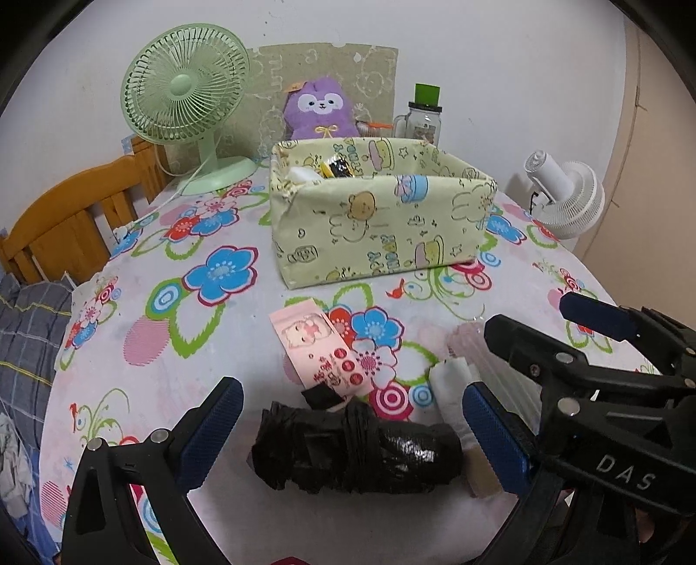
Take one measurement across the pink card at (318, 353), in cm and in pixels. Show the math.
True size ≈ 3.9 cm
Edges: (295, 368), (342, 339)
Apparent size = √((342 − 295)² + (368 − 339)²) = 55 px
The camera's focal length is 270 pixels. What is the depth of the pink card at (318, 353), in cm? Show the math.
Distance from the camera = focal length × true size / apparent size = 270 × 3.9 / 55 = 19.1 cm
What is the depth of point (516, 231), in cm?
33.7
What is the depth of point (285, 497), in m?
0.12
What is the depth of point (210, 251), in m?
0.28
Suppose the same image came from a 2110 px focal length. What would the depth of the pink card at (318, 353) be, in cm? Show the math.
Distance from the camera = focal length × true size / apparent size = 2110 × 3.9 / 55 = 149.6 cm
